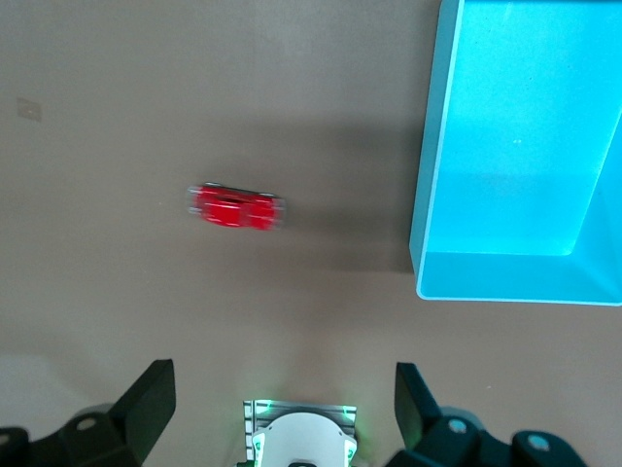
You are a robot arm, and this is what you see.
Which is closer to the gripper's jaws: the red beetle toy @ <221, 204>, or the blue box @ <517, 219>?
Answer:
red beetle toy
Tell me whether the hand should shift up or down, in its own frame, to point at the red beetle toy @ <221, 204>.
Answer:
up
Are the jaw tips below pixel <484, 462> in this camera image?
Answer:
no
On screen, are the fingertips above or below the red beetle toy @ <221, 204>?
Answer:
below
